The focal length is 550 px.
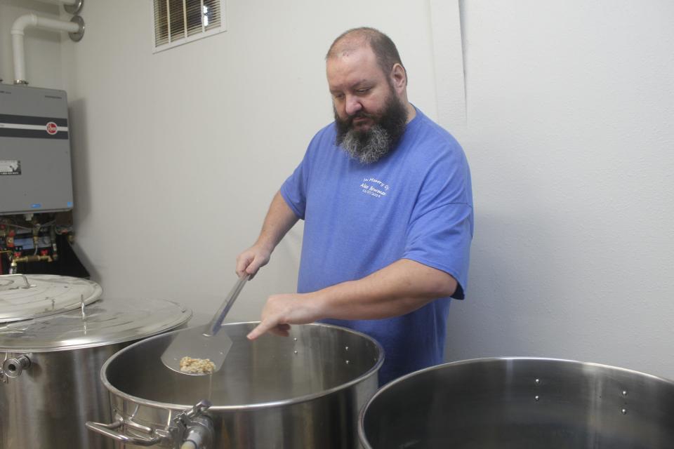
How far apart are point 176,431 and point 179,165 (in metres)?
1.64

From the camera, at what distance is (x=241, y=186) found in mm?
1998

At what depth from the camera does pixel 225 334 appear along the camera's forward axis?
1.14 metres

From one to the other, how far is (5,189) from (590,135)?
2.33 m

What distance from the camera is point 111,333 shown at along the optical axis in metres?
1.21

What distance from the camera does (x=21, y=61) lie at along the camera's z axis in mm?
2561

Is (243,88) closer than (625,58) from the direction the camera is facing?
No

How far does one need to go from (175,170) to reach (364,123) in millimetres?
1256

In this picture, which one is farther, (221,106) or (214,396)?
(221,106)

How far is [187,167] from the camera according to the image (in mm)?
2191

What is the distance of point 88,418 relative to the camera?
120 centimetres

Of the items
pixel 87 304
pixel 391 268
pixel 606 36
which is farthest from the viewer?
pixel 87 304

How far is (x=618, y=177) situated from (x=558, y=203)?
0.14m

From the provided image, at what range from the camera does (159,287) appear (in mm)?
2355

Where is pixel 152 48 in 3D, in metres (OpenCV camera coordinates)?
(-0.76, -0.73, 2.28)

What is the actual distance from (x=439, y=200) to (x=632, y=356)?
0.56 meters

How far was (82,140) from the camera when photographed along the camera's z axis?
2.70 metres

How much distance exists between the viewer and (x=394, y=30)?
1514 millimetres

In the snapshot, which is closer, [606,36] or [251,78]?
[606,36]

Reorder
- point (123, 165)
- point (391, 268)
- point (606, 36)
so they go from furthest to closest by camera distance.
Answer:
point (123, 165), point (606, 36), point (391, 268)

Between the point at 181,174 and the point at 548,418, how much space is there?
5.73 ft

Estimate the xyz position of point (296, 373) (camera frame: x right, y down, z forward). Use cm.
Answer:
(-9, 32, 117)

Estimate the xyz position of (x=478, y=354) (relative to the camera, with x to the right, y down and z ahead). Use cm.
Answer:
(37, 34, 143)
